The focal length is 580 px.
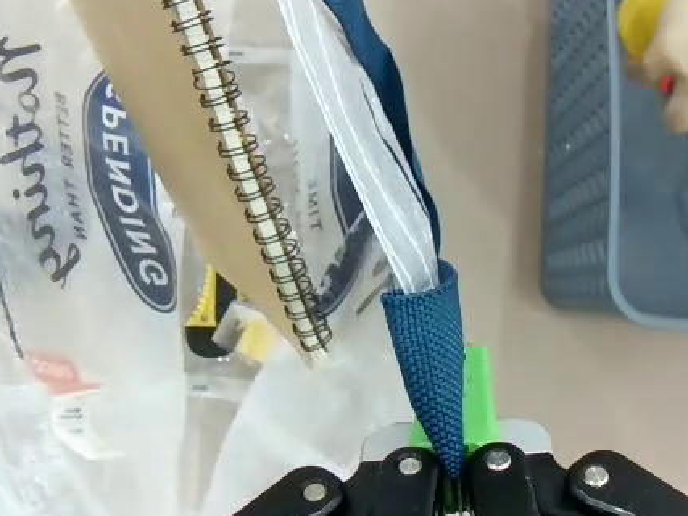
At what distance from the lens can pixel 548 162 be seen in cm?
35.0

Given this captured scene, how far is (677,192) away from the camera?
1.179ft

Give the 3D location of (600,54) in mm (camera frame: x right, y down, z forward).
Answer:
(125, -102, 258)

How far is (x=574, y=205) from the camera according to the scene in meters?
0.294

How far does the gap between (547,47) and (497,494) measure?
1.221ft

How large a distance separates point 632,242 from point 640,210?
24 millimetres

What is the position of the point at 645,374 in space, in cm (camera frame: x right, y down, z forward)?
(20.5, 8.1, 35.8)

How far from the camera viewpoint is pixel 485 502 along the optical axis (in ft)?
0.298

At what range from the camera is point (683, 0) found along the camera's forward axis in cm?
22.0

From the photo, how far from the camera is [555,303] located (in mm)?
354

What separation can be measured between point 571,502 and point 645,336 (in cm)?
31.9

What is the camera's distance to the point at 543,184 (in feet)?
1.176

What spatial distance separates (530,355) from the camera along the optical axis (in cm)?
35.9

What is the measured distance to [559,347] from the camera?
1.184 feet

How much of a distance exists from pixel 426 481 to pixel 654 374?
1.080ft

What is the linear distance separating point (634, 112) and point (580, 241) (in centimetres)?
14.8

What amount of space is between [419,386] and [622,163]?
0.317m

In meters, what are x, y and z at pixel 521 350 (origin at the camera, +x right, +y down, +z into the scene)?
(0.113, 0.060, 0.360)
